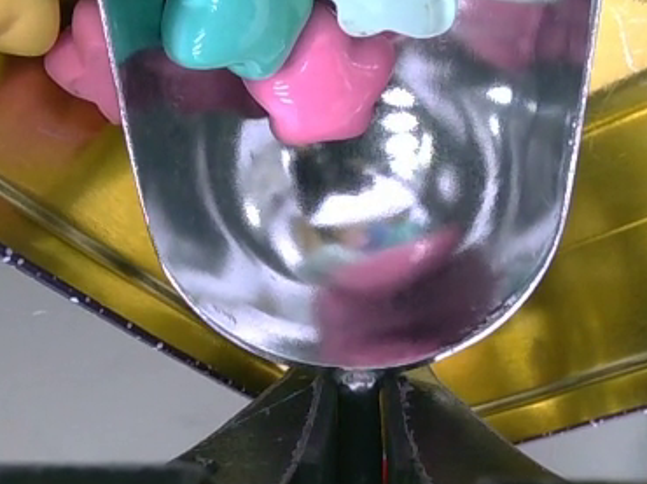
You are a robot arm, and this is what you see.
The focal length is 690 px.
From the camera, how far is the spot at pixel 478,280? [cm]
11.0
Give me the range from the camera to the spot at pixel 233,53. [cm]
9.7
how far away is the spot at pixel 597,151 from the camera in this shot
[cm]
18.2
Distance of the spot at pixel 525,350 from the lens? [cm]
16.6
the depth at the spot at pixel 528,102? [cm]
10.4
